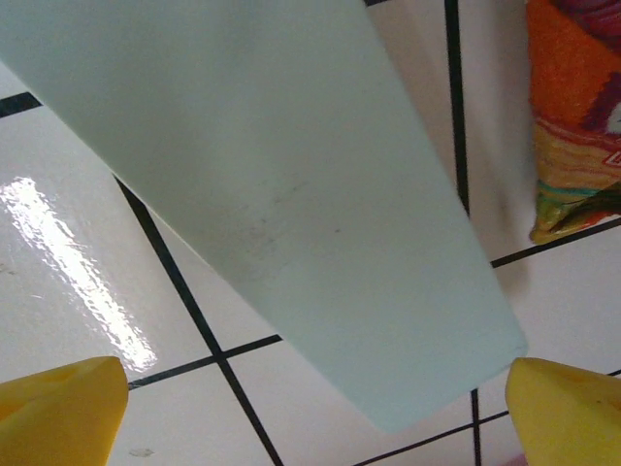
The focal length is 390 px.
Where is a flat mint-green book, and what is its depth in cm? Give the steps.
Location: (291, 194)
Opposite edges: (192, 249), (385, 51)
Span in pixels = sqrt((385 - 192)^2 + (249 - 51)^2) = 277 px
Real span ≈ 6.5 cm
Depth = focal length * real span / span in pixels = 390 * 6.5 / 277 = 9.2 cm
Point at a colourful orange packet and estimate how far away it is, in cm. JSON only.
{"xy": [578, 116], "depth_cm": 10.1}
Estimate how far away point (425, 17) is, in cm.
10.3
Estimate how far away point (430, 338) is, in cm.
12.7
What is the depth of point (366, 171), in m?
0.096
